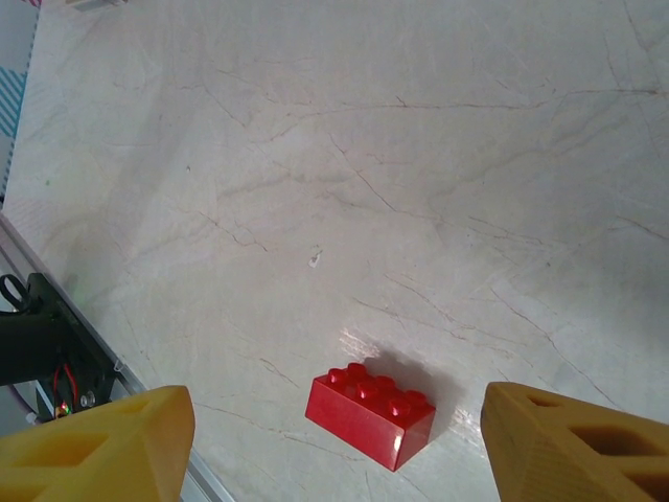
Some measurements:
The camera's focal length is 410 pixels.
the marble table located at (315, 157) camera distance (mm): 231
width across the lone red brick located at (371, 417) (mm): 35
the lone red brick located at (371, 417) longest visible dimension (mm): 55
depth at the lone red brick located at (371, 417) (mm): 168
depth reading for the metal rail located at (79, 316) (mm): 398
